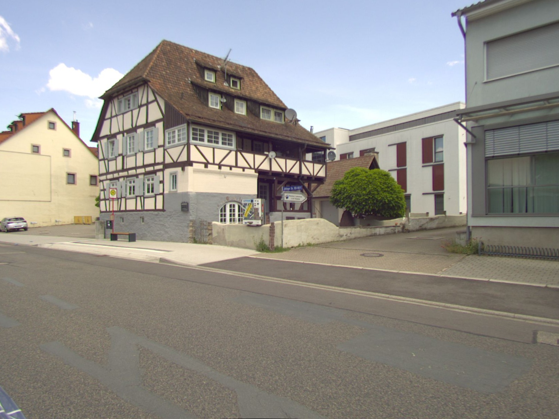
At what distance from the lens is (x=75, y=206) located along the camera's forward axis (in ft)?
136

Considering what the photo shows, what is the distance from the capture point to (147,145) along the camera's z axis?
19.6 meters

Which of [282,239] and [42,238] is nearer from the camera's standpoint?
[282,239]

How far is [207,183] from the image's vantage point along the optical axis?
58.8 feet

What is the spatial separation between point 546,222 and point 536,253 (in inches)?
37.3

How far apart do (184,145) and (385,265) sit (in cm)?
1136

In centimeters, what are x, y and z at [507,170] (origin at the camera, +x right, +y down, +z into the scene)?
(752, -125, 1190)

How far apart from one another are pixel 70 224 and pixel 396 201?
37.9 m

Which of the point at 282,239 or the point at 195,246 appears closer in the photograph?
the point at 282,239

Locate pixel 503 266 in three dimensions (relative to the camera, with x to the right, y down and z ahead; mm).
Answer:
(5815, 1439, 9362)

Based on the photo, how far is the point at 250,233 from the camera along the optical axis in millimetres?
14350

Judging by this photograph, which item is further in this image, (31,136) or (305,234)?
(31,136)

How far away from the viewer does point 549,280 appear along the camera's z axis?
7.63m

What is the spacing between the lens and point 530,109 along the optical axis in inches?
382

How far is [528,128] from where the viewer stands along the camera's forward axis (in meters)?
11.1

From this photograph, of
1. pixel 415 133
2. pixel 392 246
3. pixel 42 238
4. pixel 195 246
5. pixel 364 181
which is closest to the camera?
pixel 392 246

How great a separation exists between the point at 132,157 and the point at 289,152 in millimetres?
9764

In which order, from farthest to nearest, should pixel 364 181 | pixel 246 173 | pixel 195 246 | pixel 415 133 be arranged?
pixel 415 133
pixel 364 181
pixel 246 173
pixel 195 246

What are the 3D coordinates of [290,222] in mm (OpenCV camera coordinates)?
(686, 827, 22121)

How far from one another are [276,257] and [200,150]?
7942 millimetres

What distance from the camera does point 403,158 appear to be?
4028 centimetres

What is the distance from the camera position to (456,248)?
12.1 meters

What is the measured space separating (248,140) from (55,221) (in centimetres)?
3040
